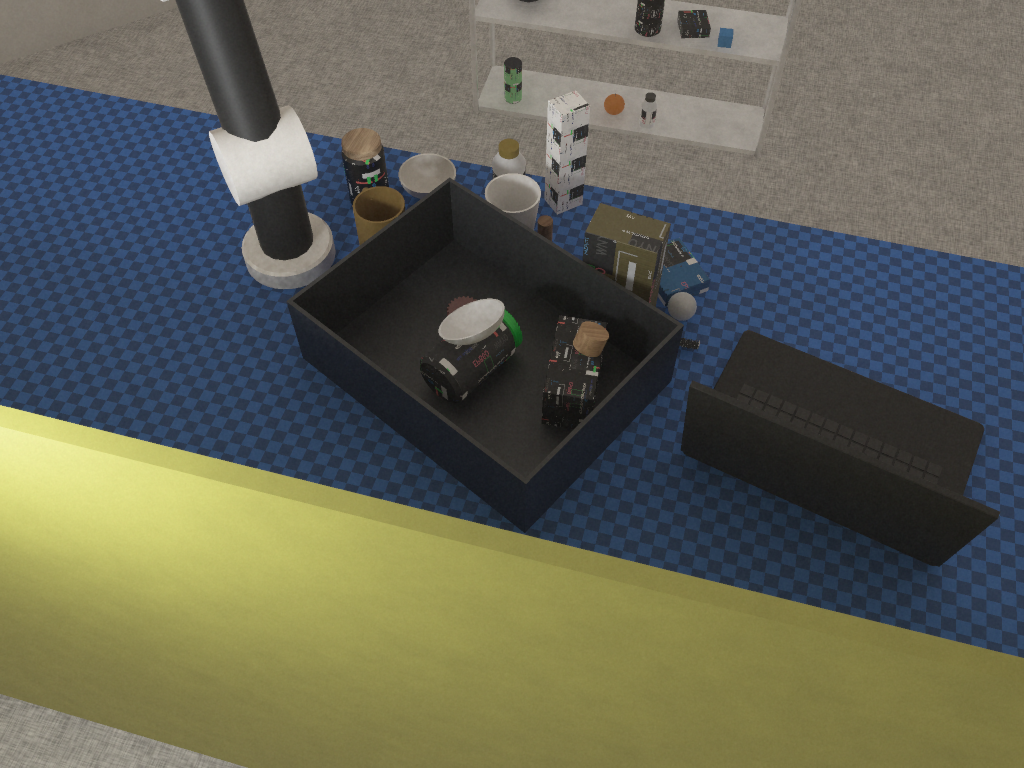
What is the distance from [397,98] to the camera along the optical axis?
3.006 metres

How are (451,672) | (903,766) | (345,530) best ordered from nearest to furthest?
(345,530)
(903,766)
(451,672)

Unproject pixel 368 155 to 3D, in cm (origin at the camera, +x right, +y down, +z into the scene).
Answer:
(-20.6, -32.8, 140.4)

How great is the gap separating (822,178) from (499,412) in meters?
1.875

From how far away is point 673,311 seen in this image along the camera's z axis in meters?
1.350

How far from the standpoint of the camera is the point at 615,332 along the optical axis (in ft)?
4.331

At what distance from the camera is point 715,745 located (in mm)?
1031

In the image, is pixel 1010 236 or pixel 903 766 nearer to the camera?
pixel 903 766

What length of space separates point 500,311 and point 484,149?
68.28 inches

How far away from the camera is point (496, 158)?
144.5 centimetres

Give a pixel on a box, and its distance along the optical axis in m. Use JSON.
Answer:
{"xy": [570, 378], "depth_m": 1.222}

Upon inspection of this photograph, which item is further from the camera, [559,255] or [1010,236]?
[1010,236]

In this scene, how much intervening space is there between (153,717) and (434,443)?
0.908 m

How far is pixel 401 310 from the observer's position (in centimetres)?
138.0

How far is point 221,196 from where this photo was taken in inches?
59.69

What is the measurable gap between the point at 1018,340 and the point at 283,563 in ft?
3.387

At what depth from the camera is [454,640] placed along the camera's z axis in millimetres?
988

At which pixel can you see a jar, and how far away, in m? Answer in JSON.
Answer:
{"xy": [469, 361], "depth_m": 1.244}

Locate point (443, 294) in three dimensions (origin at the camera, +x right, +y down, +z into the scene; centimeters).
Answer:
(-9.8, -12.8, 139.7)
